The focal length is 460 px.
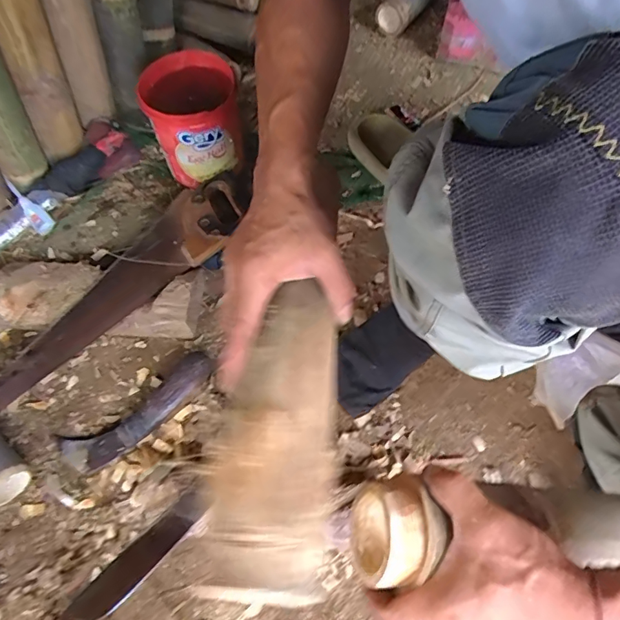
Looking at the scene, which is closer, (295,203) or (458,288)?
(458,288)

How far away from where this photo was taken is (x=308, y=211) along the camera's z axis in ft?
1.112

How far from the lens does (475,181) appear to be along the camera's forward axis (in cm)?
18.3

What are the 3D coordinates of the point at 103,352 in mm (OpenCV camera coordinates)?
(-290, 60, 646)

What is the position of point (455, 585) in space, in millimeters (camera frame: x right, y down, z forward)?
(85, 160, 267)

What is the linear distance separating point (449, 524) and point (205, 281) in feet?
1.642

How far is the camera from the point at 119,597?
1.444ft

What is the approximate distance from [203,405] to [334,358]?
0.326m

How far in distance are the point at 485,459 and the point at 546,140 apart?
492mm

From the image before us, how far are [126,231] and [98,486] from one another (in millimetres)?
377

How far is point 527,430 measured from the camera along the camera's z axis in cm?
57.8

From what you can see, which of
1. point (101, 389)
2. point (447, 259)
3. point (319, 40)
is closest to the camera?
point (447, 259)

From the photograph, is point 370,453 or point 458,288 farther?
point 370,453

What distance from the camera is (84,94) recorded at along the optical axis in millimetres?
779

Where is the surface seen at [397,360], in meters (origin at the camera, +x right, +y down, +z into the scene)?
(0.110, 0.063, 0.578)

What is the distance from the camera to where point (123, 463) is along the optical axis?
0.580 metres

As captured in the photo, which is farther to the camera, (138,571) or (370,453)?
(370,453)

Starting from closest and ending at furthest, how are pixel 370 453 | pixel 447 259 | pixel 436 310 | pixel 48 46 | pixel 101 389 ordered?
pixel 447 259 < pixel 436 310 < pixel 370 453 < pixel 101 389 < pixel 48 46

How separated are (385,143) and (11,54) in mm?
571

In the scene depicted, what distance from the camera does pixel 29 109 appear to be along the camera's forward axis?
2.253 feet

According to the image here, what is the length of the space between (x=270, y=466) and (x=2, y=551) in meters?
0.475

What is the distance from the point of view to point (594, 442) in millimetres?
511

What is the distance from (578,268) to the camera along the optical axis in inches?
6.67
